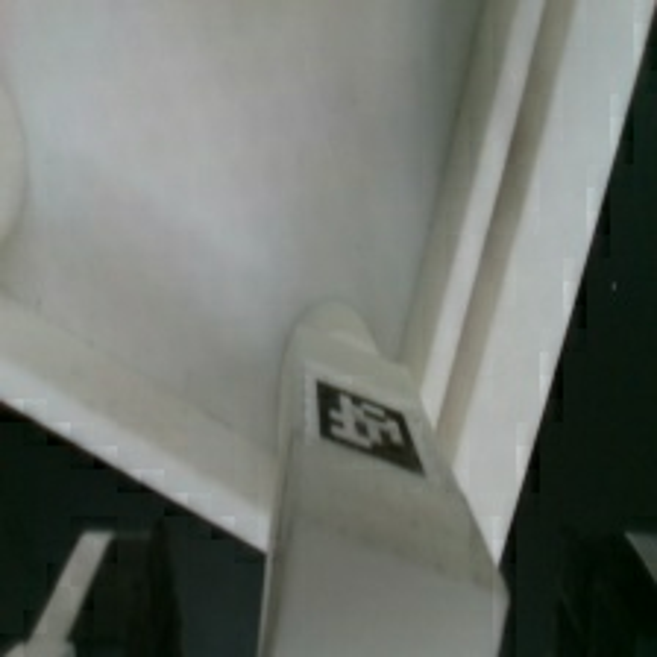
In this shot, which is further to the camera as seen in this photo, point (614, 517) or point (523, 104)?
point (614, 517)

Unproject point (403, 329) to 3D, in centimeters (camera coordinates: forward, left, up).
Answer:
(15.3, -2.3, -0.1)

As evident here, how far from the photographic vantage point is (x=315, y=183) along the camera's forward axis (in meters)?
0.145

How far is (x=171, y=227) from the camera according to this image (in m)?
0.143

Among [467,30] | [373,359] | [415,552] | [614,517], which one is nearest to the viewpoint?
[415,552]

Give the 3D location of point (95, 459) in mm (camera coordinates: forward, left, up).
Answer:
(152, 78, -25)

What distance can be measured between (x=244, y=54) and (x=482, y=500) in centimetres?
10.2

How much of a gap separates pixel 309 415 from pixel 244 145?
72 mm

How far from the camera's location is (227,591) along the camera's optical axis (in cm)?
16.1

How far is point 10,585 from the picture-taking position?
0.154m

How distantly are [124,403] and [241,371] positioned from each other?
0.115 ft

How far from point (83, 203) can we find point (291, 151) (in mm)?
63

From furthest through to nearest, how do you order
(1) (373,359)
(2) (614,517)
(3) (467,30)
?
(2) (614,517) → (3) (467,30) → (1) (373,359)

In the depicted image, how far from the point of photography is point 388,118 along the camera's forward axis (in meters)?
0.145

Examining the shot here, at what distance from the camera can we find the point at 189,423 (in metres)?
0.141

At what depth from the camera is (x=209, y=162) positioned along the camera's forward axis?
14.2 centimetres

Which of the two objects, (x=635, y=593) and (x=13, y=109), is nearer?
(x=635, y=593)

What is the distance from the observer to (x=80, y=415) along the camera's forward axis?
0.396 ft

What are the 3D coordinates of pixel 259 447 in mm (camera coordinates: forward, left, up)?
(152, 24, -23)

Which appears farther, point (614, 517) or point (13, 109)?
point (614, 517)

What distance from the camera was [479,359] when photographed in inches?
5.09

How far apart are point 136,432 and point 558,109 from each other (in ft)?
0.399
